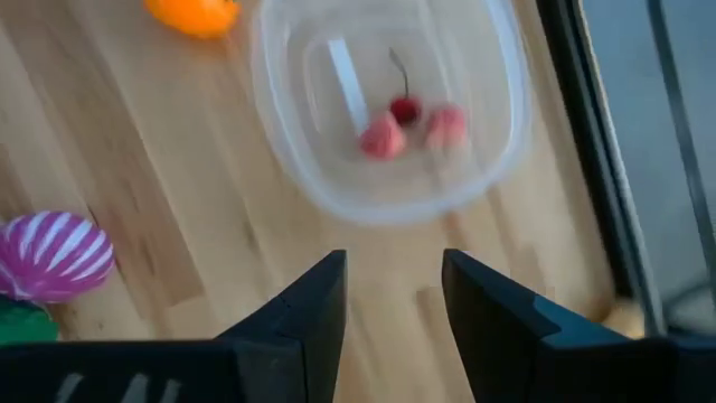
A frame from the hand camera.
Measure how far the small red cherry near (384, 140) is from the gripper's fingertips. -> 159 millimeters
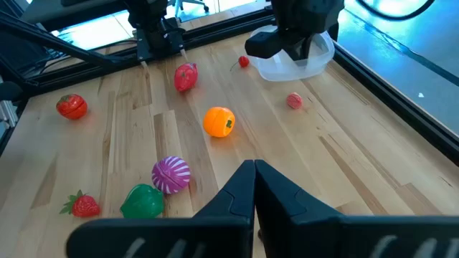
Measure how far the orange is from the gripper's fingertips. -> 285 millimeters
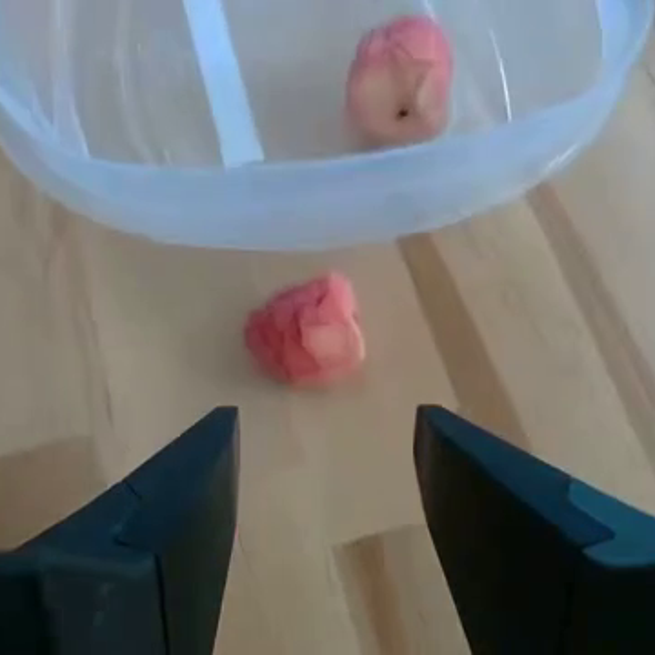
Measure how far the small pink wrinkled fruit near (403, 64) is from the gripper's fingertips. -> 105 millimeters
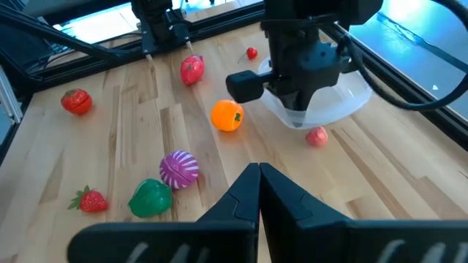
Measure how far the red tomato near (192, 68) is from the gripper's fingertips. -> 419 millimeters
